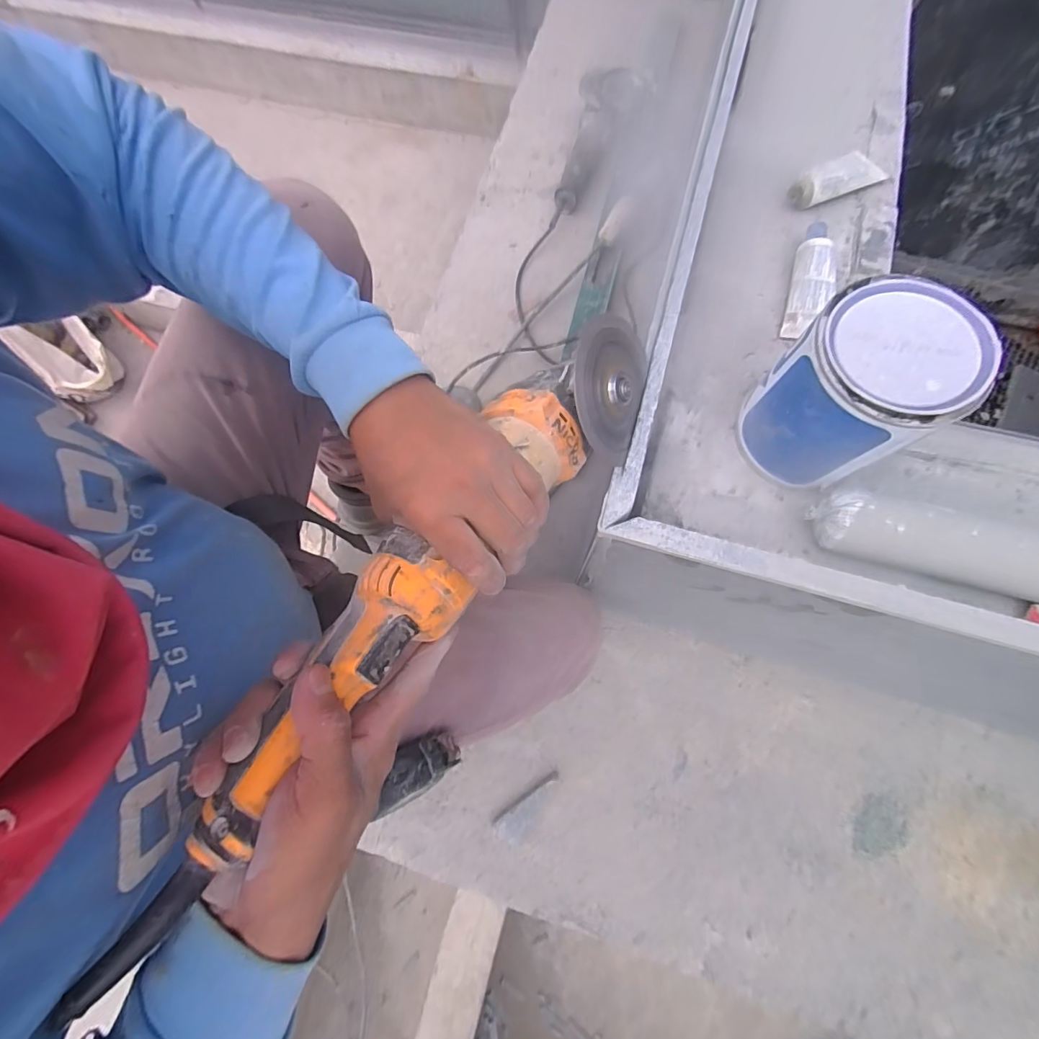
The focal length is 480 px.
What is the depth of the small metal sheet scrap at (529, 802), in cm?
67.8
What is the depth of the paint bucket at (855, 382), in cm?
33.8
